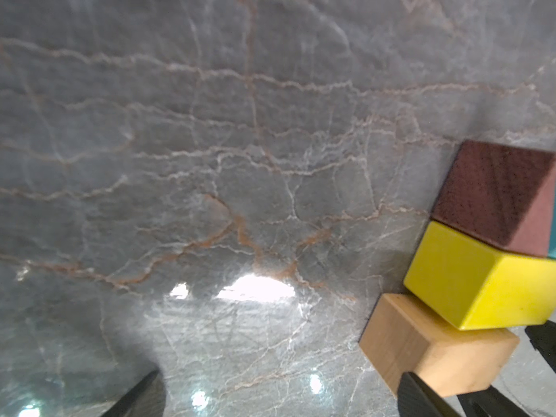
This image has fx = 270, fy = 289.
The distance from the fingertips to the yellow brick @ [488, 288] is 0.076 m.
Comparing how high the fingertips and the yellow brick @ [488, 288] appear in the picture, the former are lower.
